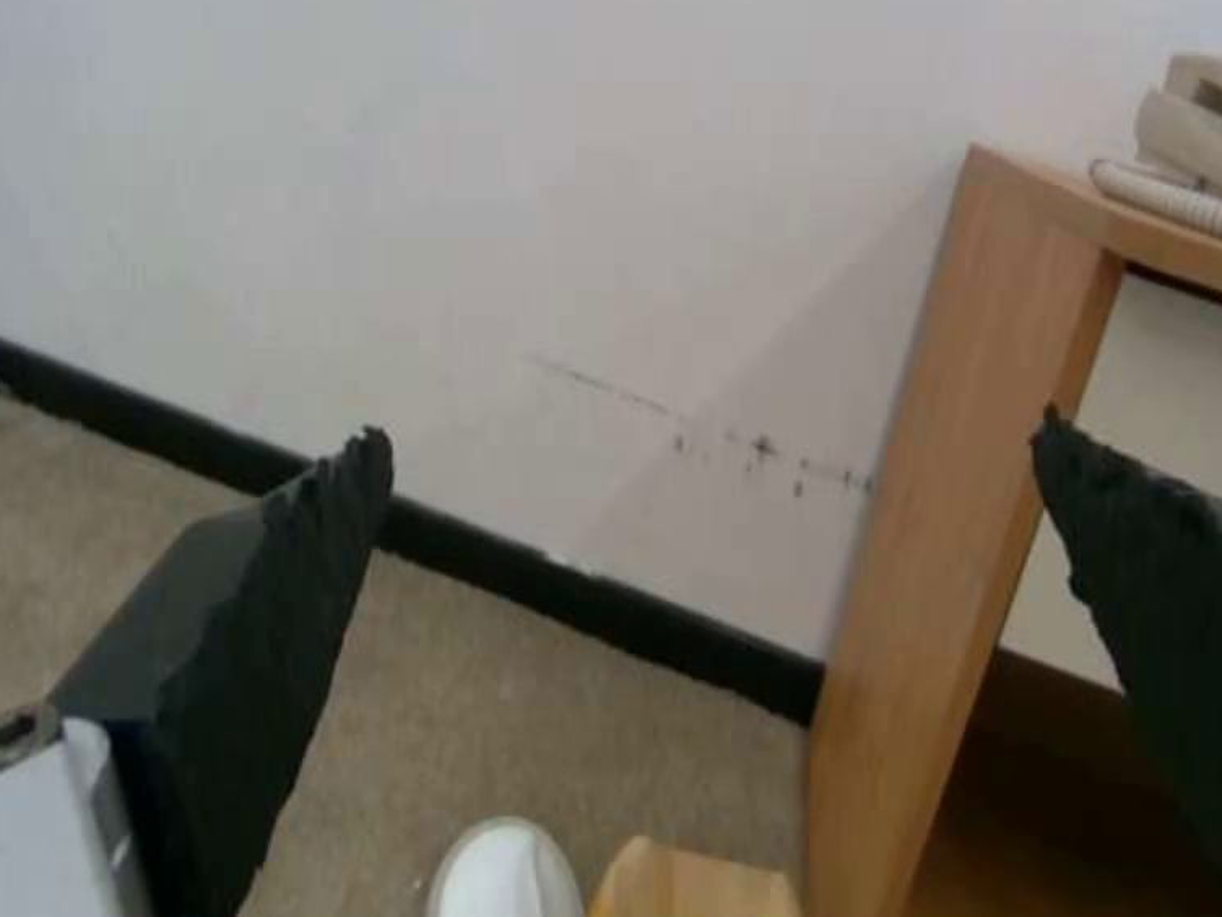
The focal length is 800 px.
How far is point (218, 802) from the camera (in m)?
0.075
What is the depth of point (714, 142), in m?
0.673
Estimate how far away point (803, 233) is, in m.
0.683
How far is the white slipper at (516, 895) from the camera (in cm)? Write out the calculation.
True span ~ 10.5 cm
Opposite edges: (429, 894), (580, 897)
Apparent span = sqrt((580 - 429)**2 + (897 - 894)**2) = 151 px
Distance from the camera = focal length * true span / apparent span = 800 * 10.5 / 151 = 55.6 cm
